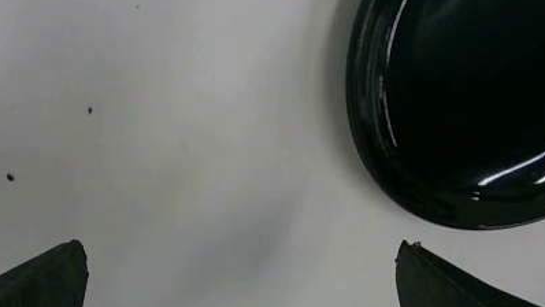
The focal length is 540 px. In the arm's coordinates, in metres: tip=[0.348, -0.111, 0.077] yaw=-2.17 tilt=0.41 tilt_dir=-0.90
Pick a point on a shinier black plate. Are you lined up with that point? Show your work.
Shinier black plate: pixel (522, 63)
Where the gripper would land: (222, 155)
Gap right in the picture: about 0.118 m
Gap up in the picture: about 0.033 m
Picture right, in the arm's axes = (cos(yaw), sin(yaw)) = (cos(-2.17), sin(-2.17)) = (-0.564, -0.826)
Picture up, in the arm's axes = (-sin(yaw), cos(yaw)) = (0.826, -0.564)
Move = gap right * picture right + gap up * picture up = 0.118 * (-0.564, -0.826) + 0.033 * (0.826, -0.564) = (-0.039, -0.116) m
New position = tip + move = (0.348, -0.111) + (-0.039, -0.116) = (0.309, -0.227) m
Length of the move = sqrt((-0.039)^2 + (-0.116)^2) = 0.122 m
Lined up (within 0.02 m)? 0.122 >= 0.02, so no
